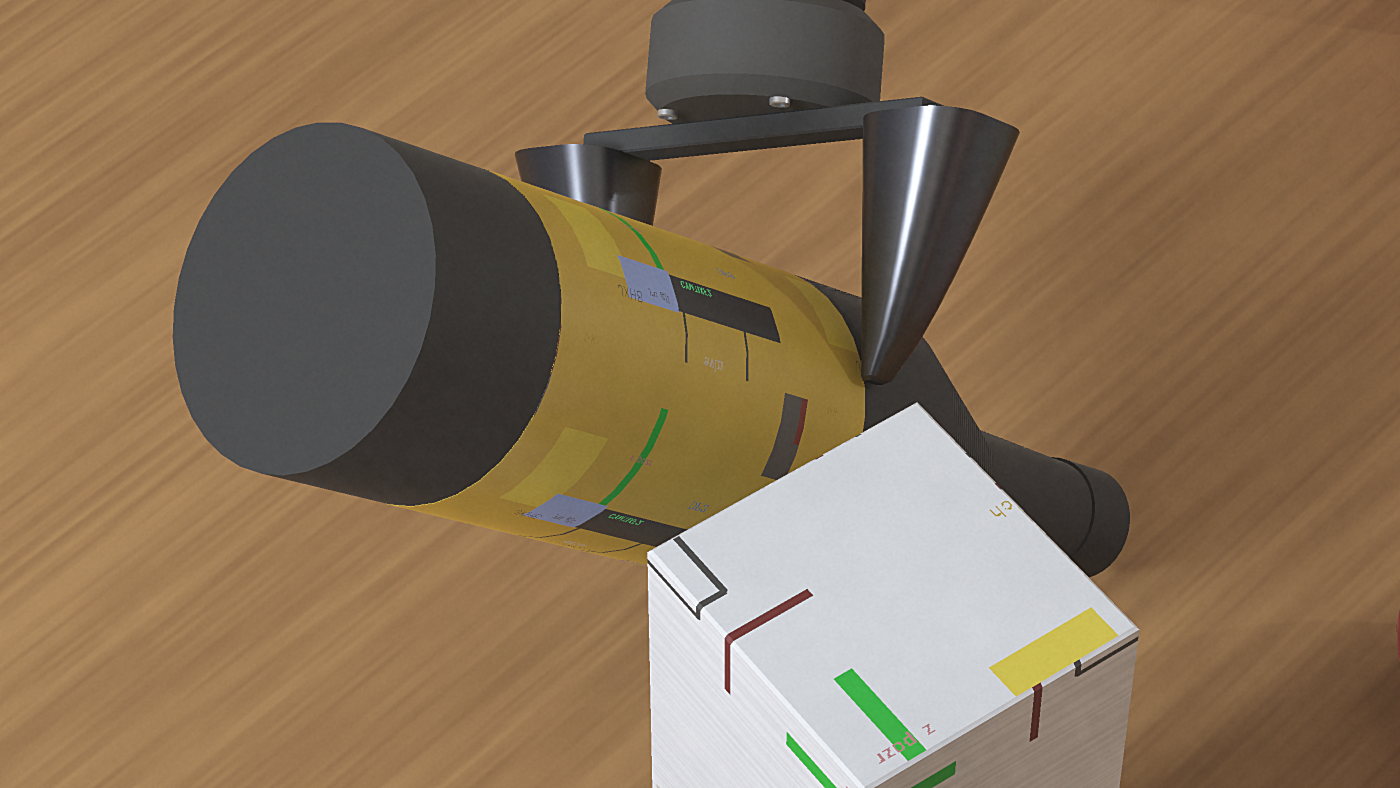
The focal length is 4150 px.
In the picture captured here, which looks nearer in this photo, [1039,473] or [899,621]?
[899,621]

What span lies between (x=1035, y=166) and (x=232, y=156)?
0.775 feet

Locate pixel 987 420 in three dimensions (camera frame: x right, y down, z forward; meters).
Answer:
(0.080, 0.007, 1.156)

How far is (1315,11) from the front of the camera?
4.138 feet

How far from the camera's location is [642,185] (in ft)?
3.366

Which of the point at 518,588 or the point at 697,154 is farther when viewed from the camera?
the point at 518,588

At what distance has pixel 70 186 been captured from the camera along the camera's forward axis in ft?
3.988

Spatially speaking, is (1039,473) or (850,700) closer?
(850,700)

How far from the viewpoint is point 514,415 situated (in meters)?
0.878

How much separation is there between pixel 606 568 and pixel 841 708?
279 mm

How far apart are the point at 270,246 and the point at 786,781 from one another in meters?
0.158

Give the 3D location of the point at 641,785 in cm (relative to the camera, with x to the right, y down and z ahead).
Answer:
(-1.5, 10.1, 107.6)

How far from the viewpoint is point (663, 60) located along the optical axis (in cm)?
99.0

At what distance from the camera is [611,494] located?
0.915 meters

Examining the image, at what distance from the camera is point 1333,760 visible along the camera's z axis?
1081mm

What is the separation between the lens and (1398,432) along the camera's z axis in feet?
3.782

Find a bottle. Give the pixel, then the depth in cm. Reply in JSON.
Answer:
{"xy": [537, 356], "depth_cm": 87.6}

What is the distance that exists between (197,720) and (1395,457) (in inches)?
13.23
